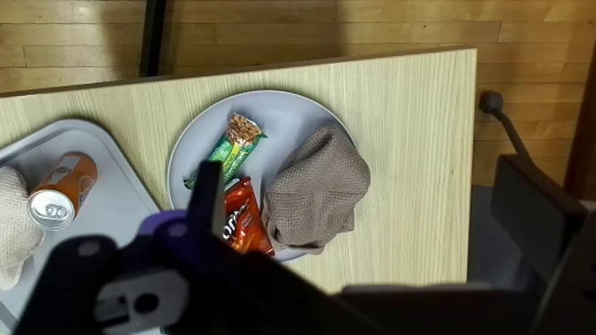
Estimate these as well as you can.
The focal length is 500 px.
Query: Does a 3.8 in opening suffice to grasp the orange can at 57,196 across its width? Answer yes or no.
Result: Yes
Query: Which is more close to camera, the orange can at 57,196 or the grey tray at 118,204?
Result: The orange can
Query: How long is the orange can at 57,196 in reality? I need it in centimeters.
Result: 10.6 cm
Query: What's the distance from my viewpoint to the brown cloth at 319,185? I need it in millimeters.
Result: 641 mm
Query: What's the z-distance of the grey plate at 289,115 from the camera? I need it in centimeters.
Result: 66.4 cm
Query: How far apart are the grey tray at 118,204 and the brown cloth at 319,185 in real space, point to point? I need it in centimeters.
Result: 27.9 cm
